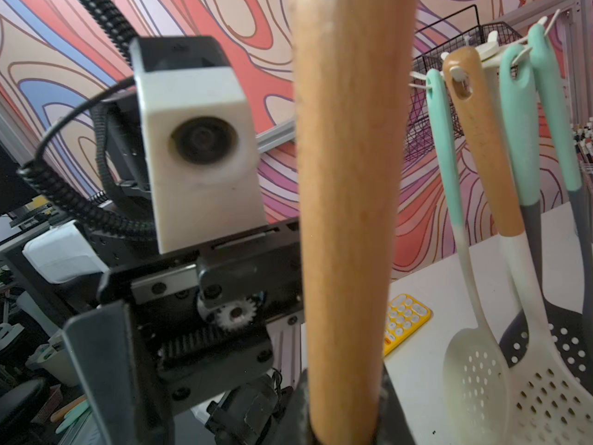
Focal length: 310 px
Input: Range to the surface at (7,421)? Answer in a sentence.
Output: The camera is separated from the surface at (7,421) by 1444 millimetres.
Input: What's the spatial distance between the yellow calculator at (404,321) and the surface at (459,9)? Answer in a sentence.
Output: A string stretched from the yellow calculator at (404,321) to the surface at (459,9) would measure 548 millimetres.
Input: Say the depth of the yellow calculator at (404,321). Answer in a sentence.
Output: In this image, the depth of the yellow calculator at (404,321) is roughly 561 millimetres.
